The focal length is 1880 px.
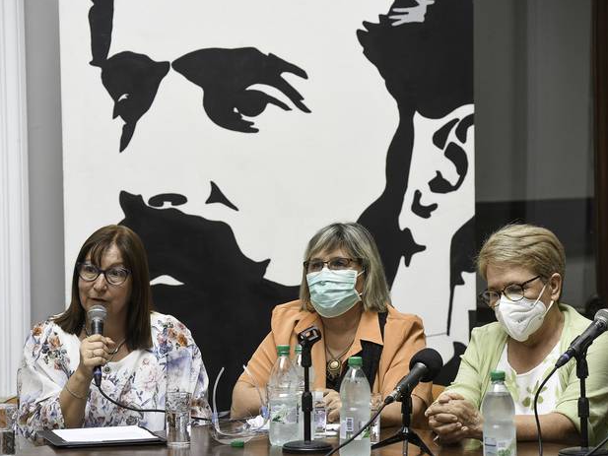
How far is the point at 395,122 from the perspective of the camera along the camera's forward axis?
833 centimetres

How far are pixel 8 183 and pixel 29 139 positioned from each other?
0.26 meters

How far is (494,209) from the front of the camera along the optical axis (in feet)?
33.0

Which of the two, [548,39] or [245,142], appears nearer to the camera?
[245,142]

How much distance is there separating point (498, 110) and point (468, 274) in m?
2.10

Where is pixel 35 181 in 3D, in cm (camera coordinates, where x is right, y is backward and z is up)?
(-119, -834, 21)

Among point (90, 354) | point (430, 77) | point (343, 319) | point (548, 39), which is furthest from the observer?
point (548, 39)

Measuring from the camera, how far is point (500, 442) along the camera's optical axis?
4.64 meters

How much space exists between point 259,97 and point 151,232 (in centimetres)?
76

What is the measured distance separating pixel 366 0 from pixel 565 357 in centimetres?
399

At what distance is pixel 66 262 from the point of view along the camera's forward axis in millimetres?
7936

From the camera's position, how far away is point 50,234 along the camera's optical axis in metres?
8.36

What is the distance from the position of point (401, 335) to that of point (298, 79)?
1758 millimetres

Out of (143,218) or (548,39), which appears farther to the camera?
(548,39)

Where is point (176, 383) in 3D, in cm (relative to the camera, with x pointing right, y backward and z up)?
(-46, -679, -56)

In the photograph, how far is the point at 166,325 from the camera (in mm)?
6944

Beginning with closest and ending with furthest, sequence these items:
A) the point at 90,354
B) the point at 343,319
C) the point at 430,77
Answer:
the point at 90,354, the point at 343,319, the point at 430,77

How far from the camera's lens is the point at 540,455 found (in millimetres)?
4768

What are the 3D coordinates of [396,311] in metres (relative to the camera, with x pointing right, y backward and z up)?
(0.35, -7.15, -0.32)

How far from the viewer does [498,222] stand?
10089 mm

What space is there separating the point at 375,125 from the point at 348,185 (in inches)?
11.8

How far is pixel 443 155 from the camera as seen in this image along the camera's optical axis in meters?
8.33
